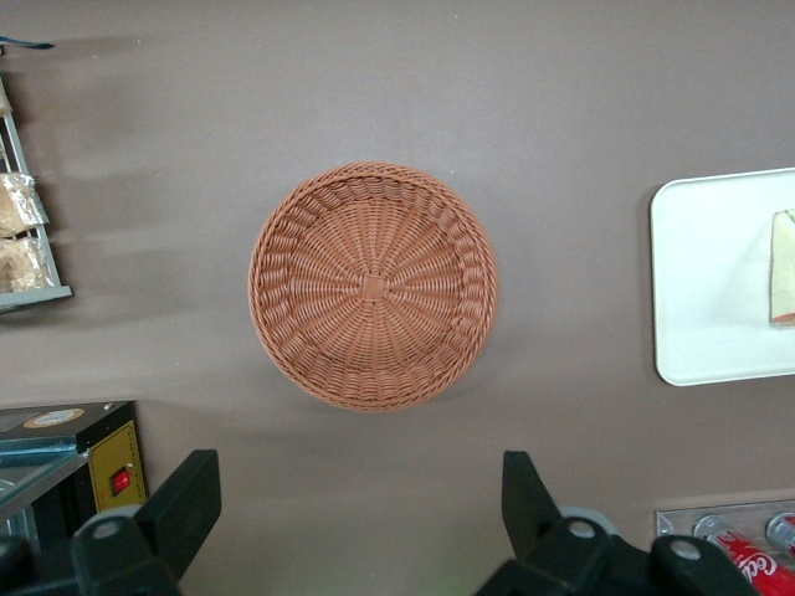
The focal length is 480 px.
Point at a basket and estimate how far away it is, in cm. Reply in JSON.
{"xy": [372, 286], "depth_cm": 61.1}
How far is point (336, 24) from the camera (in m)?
0.576
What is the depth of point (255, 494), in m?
0.659
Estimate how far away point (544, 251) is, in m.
0.613
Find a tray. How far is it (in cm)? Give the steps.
Pixel: (707, 286)
Endpoints: (721, 176), (727, 381)
Size in the image = √((727 - 721)² + (381 - 176)²) = 205 px
True size ≈ 26.5 cm
Distance from the camera = focal length · true size / size in the image = 480 · 26.5 / 205 = 62.0 cm
